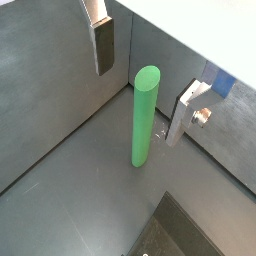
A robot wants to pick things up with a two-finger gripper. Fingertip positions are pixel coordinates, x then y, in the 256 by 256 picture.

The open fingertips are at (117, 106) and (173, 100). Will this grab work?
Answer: Yes

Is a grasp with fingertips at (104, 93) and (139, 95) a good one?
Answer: No

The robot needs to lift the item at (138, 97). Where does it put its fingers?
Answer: [[126, 96], [164, 103]]

